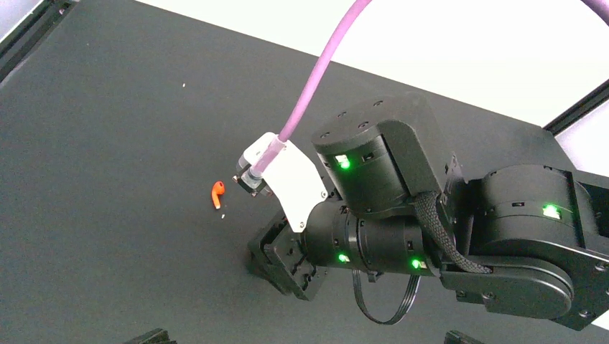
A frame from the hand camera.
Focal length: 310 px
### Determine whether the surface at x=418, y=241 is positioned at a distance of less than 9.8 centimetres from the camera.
no

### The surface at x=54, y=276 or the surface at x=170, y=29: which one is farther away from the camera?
the surface at x=170, y=29

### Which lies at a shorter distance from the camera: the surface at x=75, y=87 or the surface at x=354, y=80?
the surface at x=75, y=87

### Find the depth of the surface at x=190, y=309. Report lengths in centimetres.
30.0 centimetres

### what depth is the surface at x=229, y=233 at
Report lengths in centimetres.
35.8 centimetres

